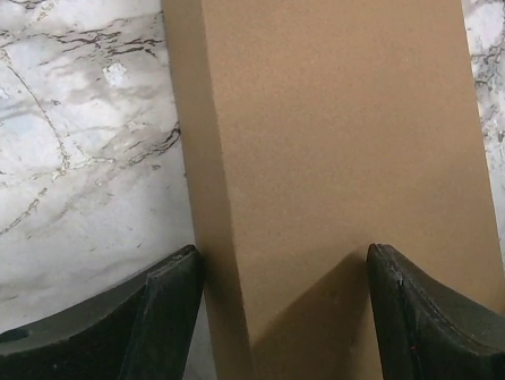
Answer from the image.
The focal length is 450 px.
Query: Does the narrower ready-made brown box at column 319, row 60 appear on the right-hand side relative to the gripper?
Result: yes
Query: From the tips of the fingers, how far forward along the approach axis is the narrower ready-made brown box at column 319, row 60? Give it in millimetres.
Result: 52 millimetres
